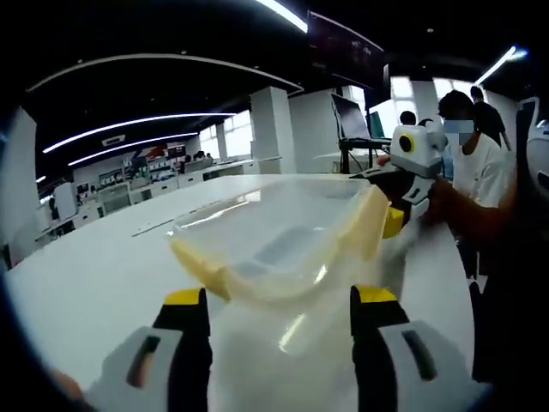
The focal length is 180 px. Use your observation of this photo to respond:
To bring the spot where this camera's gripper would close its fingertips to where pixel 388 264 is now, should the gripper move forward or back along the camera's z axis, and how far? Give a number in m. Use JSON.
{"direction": "forward", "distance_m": 0.041}

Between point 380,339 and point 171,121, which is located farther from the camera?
point 171,121

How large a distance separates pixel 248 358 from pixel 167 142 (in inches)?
274.86

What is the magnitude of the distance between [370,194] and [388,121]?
4787 millimetres

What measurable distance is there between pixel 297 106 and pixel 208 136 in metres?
3.034

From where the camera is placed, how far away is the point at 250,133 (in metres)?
5.271

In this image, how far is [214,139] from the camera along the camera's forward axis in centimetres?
541.1

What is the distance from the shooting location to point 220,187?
0.787m

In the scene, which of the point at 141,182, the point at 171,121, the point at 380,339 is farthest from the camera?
the point at 171,121

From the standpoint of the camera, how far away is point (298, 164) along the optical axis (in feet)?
17.503

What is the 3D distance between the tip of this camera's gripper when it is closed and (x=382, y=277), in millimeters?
111

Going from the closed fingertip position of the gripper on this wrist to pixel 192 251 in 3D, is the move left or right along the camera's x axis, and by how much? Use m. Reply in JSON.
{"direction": "left", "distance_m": 0.047}

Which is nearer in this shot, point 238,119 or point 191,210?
point 191,210

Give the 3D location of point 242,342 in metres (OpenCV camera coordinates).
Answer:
(-0.027, 0.103, 0.105)

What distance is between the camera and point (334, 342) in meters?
0.096

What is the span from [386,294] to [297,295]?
0.052 meters

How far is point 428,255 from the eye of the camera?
15.6 cm

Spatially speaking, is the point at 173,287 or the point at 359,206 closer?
the point at 359,206

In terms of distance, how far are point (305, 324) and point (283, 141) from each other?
4.470 meters

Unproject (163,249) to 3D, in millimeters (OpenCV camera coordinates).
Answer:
(-201, 76, 262)

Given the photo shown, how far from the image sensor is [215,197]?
0.593 meters

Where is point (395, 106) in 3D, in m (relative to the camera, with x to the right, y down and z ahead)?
(2.904, -2.443, 3.293)

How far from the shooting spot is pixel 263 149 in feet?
14.517

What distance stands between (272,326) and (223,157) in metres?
5.928

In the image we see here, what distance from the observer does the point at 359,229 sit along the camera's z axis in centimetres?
9.5

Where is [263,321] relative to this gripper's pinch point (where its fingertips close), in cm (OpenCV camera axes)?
(-1.0, 4.4, 0.2)

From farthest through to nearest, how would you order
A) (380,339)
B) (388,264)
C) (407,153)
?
(407,153) > (388,264) > (380,339)
